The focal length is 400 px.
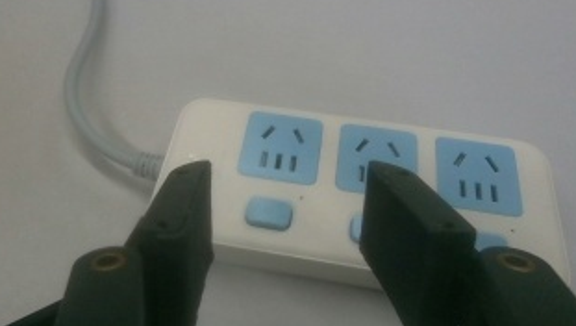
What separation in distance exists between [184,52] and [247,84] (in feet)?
0.15

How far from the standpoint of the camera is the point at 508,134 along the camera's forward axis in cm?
22.5

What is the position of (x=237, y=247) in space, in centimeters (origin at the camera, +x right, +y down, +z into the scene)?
(-2.0, 3.3, 15.6)

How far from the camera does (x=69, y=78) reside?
0.21m

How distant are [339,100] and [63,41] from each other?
0.577 ft

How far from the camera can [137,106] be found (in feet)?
0.72

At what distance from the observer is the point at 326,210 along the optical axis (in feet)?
0.54

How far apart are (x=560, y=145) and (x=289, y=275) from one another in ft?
0.52

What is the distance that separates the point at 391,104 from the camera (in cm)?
23.1

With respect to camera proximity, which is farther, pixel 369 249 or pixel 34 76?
pixel 34 76

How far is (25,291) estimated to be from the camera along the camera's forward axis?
169mm

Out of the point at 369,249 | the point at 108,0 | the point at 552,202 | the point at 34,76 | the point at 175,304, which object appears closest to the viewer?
the point at 175,304

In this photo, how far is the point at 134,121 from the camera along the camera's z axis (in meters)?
0.22

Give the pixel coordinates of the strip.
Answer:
[362,184]

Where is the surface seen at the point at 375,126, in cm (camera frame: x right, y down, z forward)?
(3.9, -1.6, 18.6)

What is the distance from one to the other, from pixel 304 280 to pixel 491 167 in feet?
0.31

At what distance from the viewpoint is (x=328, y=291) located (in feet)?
0.59

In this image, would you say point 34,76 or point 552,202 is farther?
point 34,76
